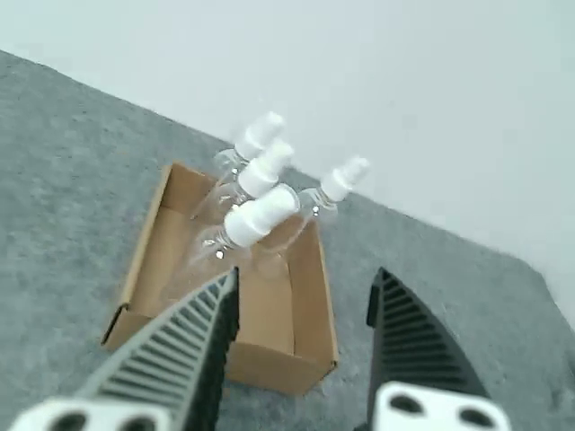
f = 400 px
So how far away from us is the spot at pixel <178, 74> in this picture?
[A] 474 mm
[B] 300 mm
[A] 474 mm
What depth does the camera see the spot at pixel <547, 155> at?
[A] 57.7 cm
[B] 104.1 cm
[A] 57.7 cm
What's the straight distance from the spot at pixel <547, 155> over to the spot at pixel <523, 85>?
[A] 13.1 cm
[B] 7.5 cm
[A] 13.1 cm
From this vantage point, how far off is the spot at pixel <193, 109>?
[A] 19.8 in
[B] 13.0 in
[A] 19.8 in
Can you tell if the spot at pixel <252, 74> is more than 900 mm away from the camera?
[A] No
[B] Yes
[A] No
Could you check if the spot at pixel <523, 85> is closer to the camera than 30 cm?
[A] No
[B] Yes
[A] No
